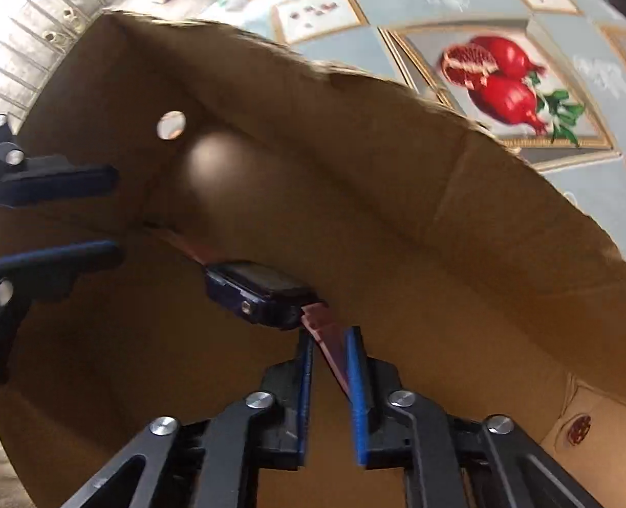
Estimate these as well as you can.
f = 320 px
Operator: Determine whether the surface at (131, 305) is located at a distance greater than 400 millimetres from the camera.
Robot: Nope
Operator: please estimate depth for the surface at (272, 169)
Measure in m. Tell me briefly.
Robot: From the viewpoint of this photo, the surface at (272, 169) is 0.171 metres away.
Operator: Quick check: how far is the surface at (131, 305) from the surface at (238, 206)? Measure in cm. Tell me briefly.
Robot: The surface at (131, 305) and the surface at (238, 206) sit about 9.5 centimetres from each other.
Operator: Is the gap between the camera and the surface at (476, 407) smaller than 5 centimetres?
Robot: Nope
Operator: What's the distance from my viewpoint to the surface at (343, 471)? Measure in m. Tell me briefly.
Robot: The depth of the surface at (343, 471) is 0.138 metres.
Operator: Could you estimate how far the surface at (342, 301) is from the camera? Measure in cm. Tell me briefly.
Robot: From the viewpoint of this photo, the surface at (342, 301) is 15.2 centimetres away.
